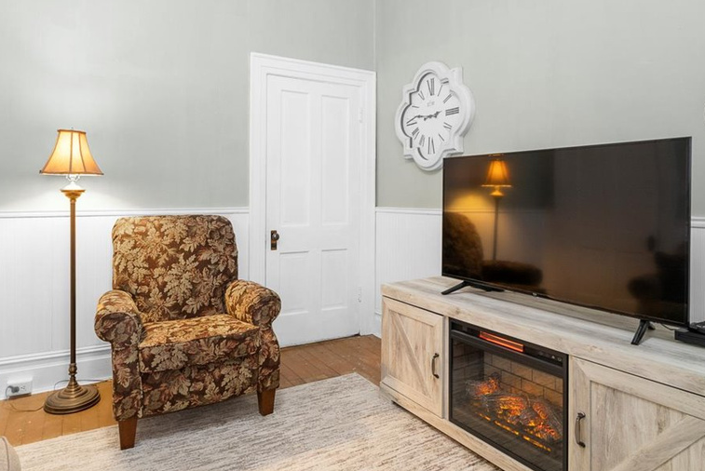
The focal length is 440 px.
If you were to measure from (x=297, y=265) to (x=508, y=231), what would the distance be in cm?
177

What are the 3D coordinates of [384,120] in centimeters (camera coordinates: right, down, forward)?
(25, -96, 363)

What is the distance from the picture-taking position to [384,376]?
262 centimetres

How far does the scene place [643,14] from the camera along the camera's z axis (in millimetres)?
2028

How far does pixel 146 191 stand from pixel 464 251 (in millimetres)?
2031

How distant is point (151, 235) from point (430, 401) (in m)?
1.81

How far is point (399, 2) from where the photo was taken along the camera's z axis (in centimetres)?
338

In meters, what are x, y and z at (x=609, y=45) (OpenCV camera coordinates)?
(1.22, -0.91, 2.15)

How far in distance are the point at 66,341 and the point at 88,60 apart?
1.76m

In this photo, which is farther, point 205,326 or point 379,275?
point 379,275

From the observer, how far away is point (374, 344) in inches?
140

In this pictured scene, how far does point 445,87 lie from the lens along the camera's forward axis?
2.99 m

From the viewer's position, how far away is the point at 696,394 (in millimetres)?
1407

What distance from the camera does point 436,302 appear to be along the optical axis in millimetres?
2236

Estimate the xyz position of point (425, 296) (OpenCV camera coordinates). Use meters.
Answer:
(0.36, 0.30, 2.31)

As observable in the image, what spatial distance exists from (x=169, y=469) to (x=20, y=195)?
1.81m

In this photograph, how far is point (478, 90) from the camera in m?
2.81

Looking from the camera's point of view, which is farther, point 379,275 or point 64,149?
point 379,275

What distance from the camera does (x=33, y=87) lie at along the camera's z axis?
244cm

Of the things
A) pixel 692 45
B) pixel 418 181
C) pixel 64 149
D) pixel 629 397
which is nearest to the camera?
pixel 629 397

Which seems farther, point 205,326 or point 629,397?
point 205,326

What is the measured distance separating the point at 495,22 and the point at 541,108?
643mm

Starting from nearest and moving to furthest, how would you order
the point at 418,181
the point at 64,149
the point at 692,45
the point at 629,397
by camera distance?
the point at 629,397, the point at 692,45, the point at 64,149, the point at 418,181
